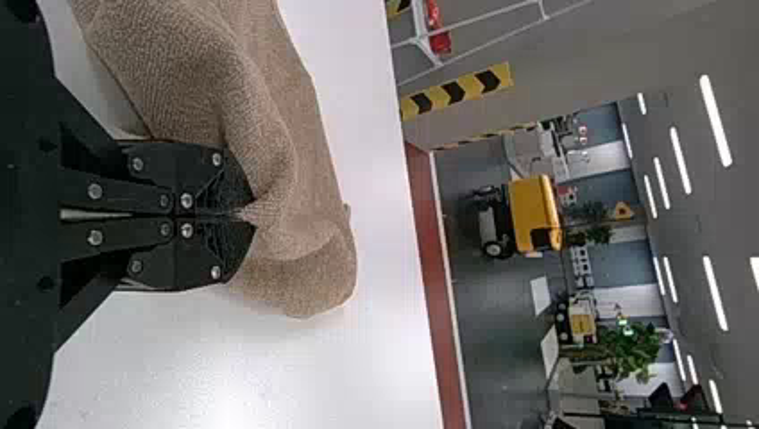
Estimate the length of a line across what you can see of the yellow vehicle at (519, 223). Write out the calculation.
Physical size ≈ 71.5 cm
Edges: (513, 181), (524, 252)
Apparent size = √((524 − 513)² + (252 − 181)²) = 72 px
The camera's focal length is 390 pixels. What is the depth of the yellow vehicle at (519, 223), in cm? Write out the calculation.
Depth = focal length × physical size / apparent size = 390 × 71.5 / 72 = 387.3 cm
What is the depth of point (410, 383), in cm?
45.3
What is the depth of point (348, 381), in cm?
35.4
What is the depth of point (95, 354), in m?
0.195
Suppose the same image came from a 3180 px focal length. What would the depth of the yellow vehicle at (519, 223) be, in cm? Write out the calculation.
Depth = focal length × physical size / apparent size = 3180 × 71.5 / 72 = 3157.9 cm
